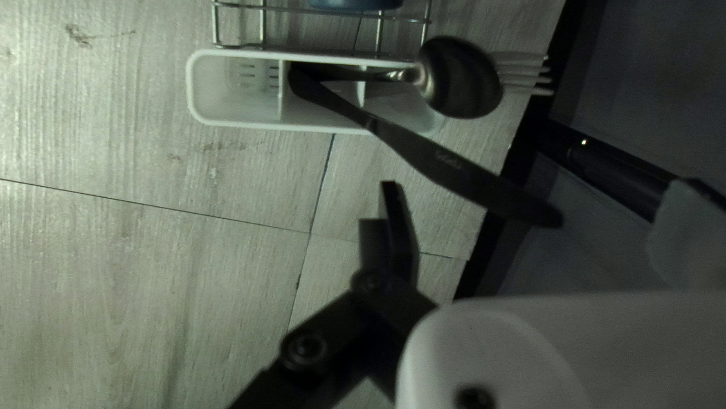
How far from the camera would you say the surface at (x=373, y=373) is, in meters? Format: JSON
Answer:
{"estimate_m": 0.114}
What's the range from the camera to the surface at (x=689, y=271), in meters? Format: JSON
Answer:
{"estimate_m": 0.137}
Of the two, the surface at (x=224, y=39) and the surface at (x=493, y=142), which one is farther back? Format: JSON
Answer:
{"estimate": "surface at (x=493, y=142)"}
